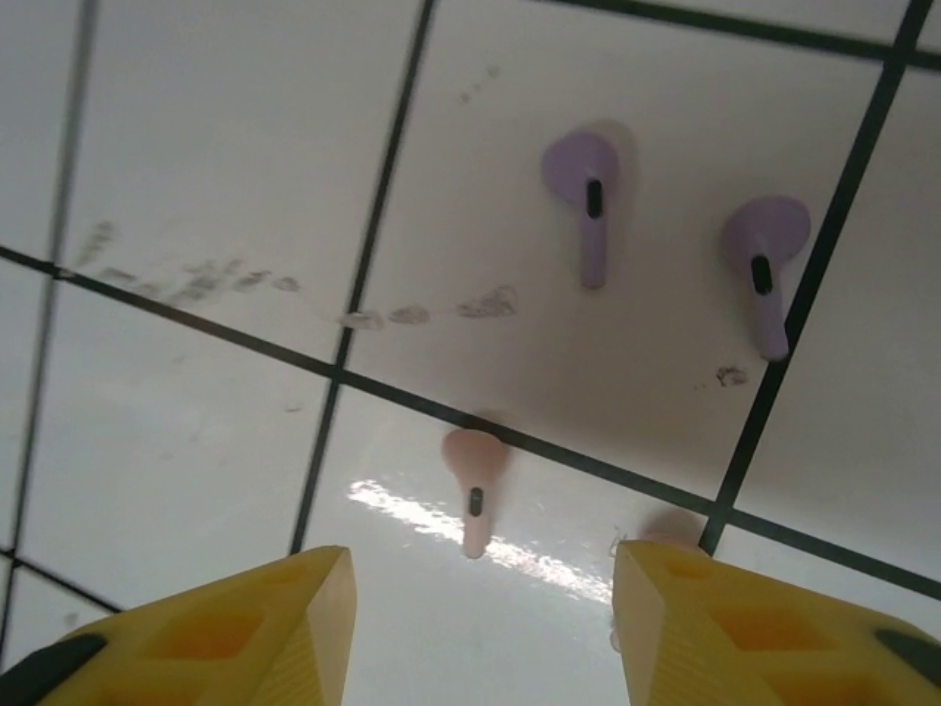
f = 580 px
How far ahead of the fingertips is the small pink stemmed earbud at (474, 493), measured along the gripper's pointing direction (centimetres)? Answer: 3.7 cm
